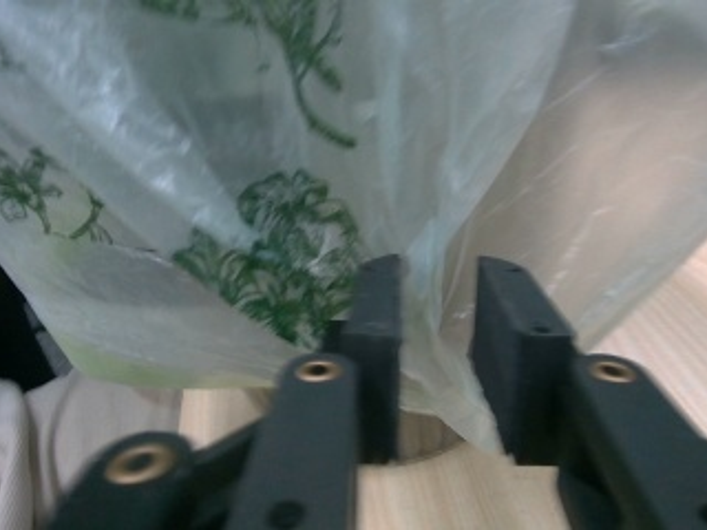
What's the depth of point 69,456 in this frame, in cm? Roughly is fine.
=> Roughly 34 cm.
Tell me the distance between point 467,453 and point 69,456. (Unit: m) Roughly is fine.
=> The distance is about 0.27 m.
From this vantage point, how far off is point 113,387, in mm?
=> Estimated at 389 mm.
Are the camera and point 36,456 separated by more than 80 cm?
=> no
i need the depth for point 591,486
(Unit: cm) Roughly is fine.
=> 6 cm or so.
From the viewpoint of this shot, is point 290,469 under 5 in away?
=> yes
